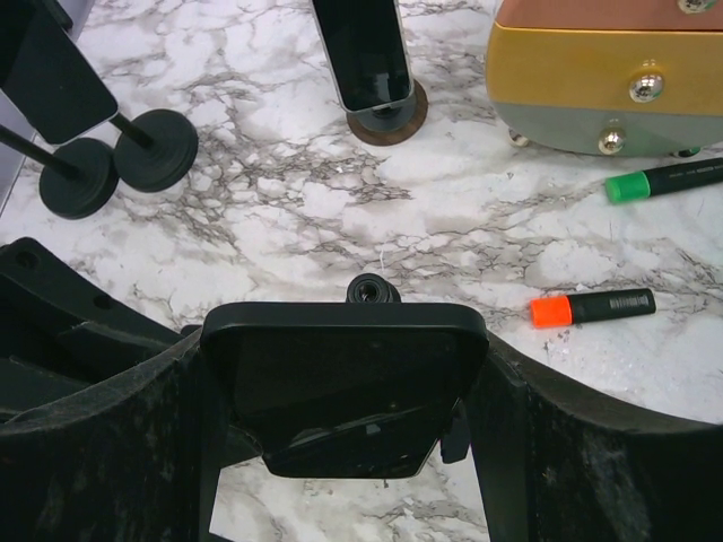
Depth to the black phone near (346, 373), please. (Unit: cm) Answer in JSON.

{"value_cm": 11.7}

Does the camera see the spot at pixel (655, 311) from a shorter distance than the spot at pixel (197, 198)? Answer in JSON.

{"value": true}

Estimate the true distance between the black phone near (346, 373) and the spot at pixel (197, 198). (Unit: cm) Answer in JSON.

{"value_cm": 47.7}

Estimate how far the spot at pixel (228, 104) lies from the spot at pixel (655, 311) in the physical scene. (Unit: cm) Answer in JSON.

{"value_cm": 52.8}

